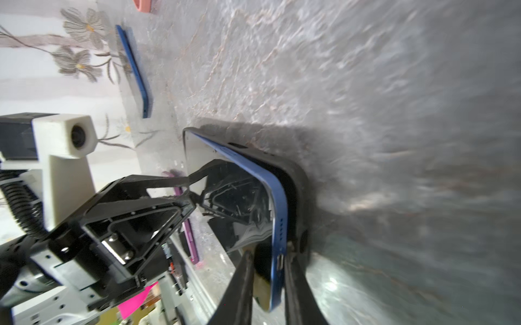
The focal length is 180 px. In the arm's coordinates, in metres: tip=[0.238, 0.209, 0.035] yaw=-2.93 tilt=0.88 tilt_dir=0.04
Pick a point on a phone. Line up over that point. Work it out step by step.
Phone: pixel (247, 212)
Where the gripper would land: (265, 260)
Offset right in the image: about -0.018 m
Offset up in the image: about 0.016 m
Image right, in the arm's axes = (cos(yaw), sin(yaw)) = (cos(-2.93), sin(-2.93)) = (-0.978, -0.210)
Image up, in the arm's axes = (-sin(yaw), cos(yaw)) = (0.210, -0.978)
Move = offset right * image right + offset up * image up = -0.018 * (-0.978, -0.210) + 0.016 * (0.210, -0.978) = (0.021, -0.012) m
Target = tip + move = (0.238, 0.209) + (0.021, -0.012) = (0.259, 0.197) m
Distance to move = sqrt(0.021^2 + (-0.012)^2) = 0.024 m
Lined up before moving (within 0.02 m)? 0.024 >= 0.02, so no
